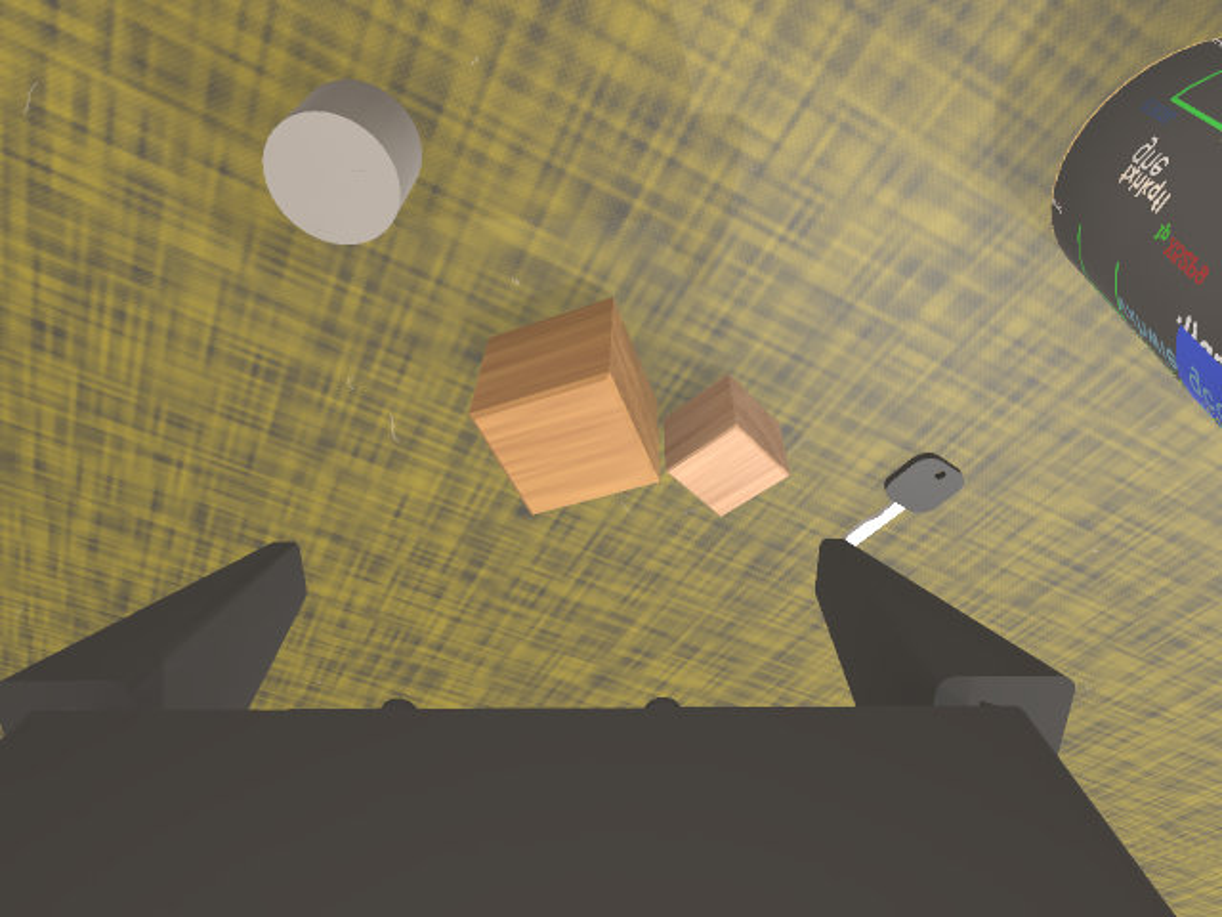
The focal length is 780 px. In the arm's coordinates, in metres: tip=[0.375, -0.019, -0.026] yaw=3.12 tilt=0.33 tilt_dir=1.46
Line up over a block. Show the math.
Block: at (568, 409)
Where the gripper would land: (578, 388)
Offset right in the image ≈ -0.003 m
Offset up in the image ≈ -0.007 m
Image right, in the arm's axes = (cos(yaw), sin(yaw)) = (cos(3.12), sin(3.12)) = (-1.000, 0.022)
Image up, in the arm's axes = (-sin(yaw), cos(yaw)) = (-0.022, -1.000)
Move = offset right * image right + offset up * image up = -0.003 * (-1.000, 0.022) + (-0.007) * (-0.022, -1.000) = (0.003, 0.007) m
New position = tip + move = (0.375, -0.019) + (0.003, 0.007) = (0.378, -0.012) m
Distance to move = sqrt(0.003^2 + 0.007^2) = 0.008 m
Lined up to begin with (within 0.02 m)? 0.008 < 0.02, so yes
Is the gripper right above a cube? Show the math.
Cube: at (724, 446)
Where the gripper would land: (578, 388)
Offset right in the image ≈ 0.045 m
Offset up in the image ≈ -0.031 m
Image right, in the arm's axes = (cos(yaw), sin(yaw)) = (cos(3.12), sin(3.12)) = (-1.000, 0.022)
Image up, in the arm's axes = (-sin(yaw), cos(yaw)) = (-0.022, -1.000)
Move = offset right * image right + offset up * image up = 0.045 * (-1.000, 0.022) + (-0.031) * (-0.022, -1.000) = (-0.044, 0.032) m
New position = tip + move = (0.375, -0.019) + (-0.044, 0.032) = (0.331, 0.013) m
Distance to move = sqrt((-0.044)^2 + 0.032^2) = 0.054 m
Lined up (within 0.02 m)? 0.054 >= 0.02, so no
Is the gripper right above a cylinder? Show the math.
Cylinder: at (342, 161)
Where the gripper would land: (578, 388)
Offset right in the image ≈ -0.057 m
Offset up in the image ≈ 0.056 m
Image right, in the arm's axes = (cos(yaw), sin(yaw)) = (cos(3.12), sin(3.12)) = (-1.000, 0.022)
Image up, in the arm's axes = (-sin(yaw), cos(yaw)) = (-0.022, -1.000)
Move = offset right * image right + offset up * image up = -0.057 * (-1.000, 0.022) + 0.056 * (-0.022, -1.000) = (0.056, -0.057) m
New position = tip + move = (0.375, -0.019) + (0.056, -0.057) = (0.431, -0.076) m
Distance to move = sqrt(0.056^2 + (-0.057)^2) = 0.080 m
Lined up (within 0.02 m)? 0.080 >= 0.02, so no
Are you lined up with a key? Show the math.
Key: at (911, 491)
Where the gripper would land: (578, 388)
Offset right in the image ≈ 0.121 m
Offset up in the image ≈ -0.072 m
Image right, in the arm's axes = (cos(yaw), sin(yaw)) = (cos(3.12), sin(3.12)) = (-1.000, 0.022)
Image up, in the arm's axes = (-sin(yaw), cos(yaw)) = (-0.022, -1.000)
Move = offset right * image right + offset up * image up = 0.121 * (-1.000, 0.022) + (-0.072) * (-0.022, -1.000) = (-0.119, 0.075) m
New position = tip + move = (0.375, -0.019) + (-0.119, 0.075) = (0.256, 0.056) m
Distance to move = sqrt((-0.119)^2 + 0.075^2) = 0.141 m
Lined up (within 0.02 m)? 0.141 >= 0.02, so no
